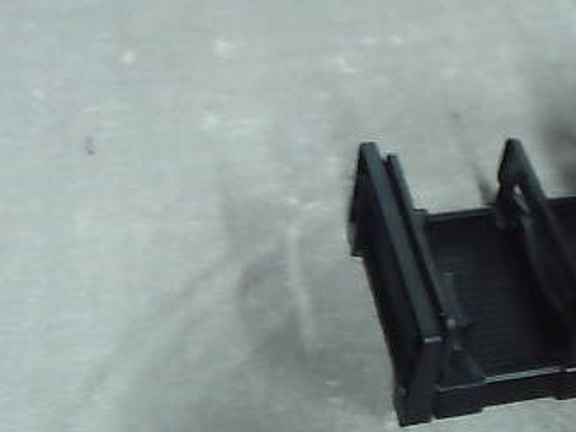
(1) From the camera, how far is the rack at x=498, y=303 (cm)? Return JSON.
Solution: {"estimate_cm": 43.1}
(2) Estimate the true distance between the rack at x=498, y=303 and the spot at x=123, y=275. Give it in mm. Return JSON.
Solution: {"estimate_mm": 207}
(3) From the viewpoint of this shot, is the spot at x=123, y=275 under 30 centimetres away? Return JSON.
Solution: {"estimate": false}
